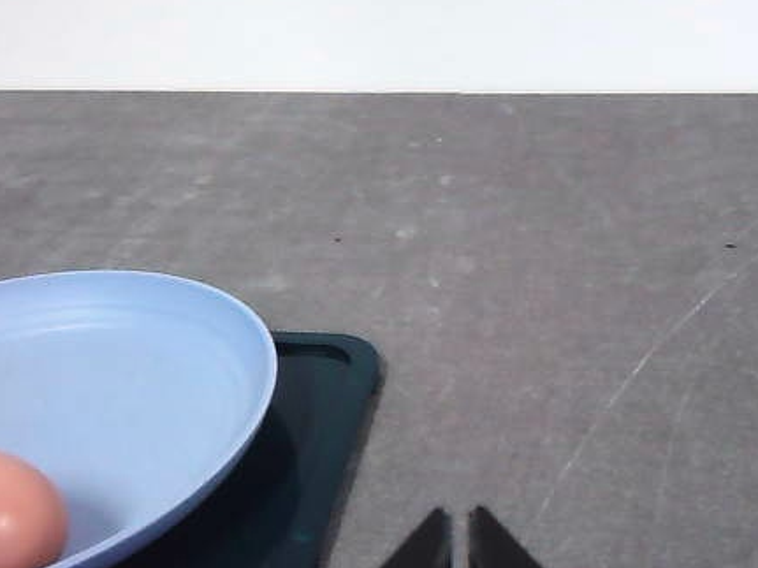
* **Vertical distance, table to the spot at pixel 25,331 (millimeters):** 15
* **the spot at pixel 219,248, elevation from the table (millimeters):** 0
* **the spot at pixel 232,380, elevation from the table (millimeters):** 16
